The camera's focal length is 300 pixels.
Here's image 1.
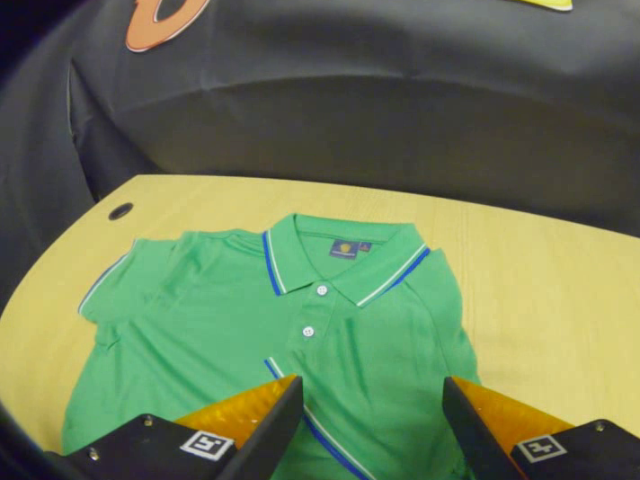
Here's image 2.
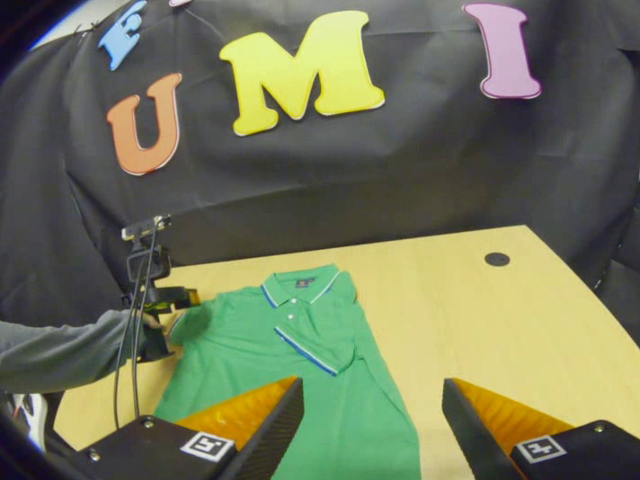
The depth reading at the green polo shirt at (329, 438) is twenty-eight centimetres.
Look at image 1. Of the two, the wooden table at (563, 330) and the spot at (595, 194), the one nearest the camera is the wooden table at (563, 330).
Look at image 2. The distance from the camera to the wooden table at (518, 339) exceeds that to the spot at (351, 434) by five centimetres.
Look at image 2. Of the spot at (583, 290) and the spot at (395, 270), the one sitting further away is the spot at (395, 270).
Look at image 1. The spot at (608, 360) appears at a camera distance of fourteen centimetres.
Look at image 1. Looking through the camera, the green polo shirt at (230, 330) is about twenty-three centimetres away.
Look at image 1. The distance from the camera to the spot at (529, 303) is twenty-two centimetres.
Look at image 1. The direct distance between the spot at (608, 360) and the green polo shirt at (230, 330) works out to thirty-five centimetres.
